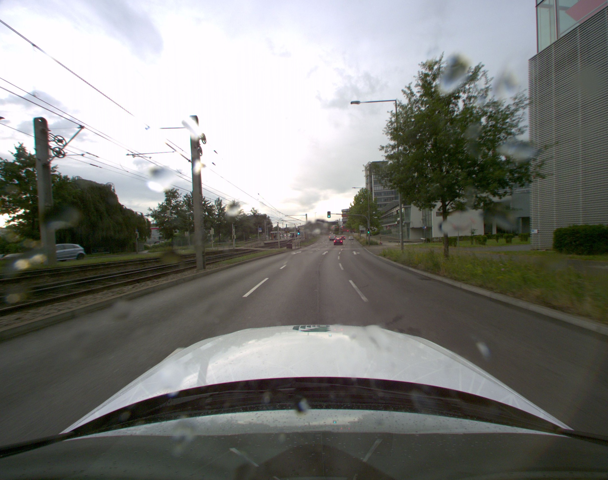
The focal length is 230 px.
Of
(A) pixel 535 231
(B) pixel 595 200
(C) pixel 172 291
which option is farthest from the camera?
(A) pixel 535 231

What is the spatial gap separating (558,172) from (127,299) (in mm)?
22809

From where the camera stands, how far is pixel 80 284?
8.26m

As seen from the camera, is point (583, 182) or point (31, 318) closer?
point (31, 318)

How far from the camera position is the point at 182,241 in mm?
56393

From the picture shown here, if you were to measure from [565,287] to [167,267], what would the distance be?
1630 cm

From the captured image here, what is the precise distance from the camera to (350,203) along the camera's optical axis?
47.5m

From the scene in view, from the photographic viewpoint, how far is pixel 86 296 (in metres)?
6.23

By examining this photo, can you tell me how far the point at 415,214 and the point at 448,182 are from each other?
46.1 m

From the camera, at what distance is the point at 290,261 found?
53.7 feet

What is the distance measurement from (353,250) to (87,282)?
2459 centimetres

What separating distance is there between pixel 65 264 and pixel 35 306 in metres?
8.87

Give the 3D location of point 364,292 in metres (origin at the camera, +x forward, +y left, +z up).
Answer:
(6.56, -1.63, -1.53)

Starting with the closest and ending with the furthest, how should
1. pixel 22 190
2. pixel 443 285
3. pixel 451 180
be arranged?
pixel 443 285
pixel 451 180
pixel 22 190

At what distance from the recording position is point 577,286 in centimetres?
473

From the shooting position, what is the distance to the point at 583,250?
421 inches

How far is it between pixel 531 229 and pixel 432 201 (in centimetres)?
1217

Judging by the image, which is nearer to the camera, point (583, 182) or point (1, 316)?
point (1, 316)

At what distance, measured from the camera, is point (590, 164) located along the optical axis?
42.0 feet

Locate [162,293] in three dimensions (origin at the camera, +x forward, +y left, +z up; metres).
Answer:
(6.71, 4.29, -1.59)

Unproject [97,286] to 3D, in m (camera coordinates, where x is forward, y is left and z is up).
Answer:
(8.42, 7.81, -1.76)

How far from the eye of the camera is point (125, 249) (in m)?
35.7

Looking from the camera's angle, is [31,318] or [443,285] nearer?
[31,318]
